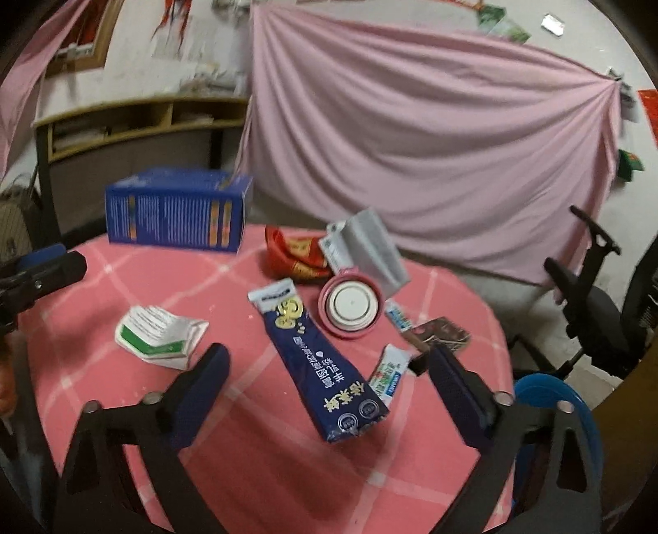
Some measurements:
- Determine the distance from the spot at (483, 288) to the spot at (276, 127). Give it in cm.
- ~122.2 centimeters
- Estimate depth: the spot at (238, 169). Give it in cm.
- That's 118.4 centimeters.
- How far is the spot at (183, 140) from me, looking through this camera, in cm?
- I'd estimate 109.6 centimeters.
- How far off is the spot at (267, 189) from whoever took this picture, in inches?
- 47.3 inches, roughly.
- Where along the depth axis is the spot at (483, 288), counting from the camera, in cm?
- It's roughly 102.5 centimeters from the lens.
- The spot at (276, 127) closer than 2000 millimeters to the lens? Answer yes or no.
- yes
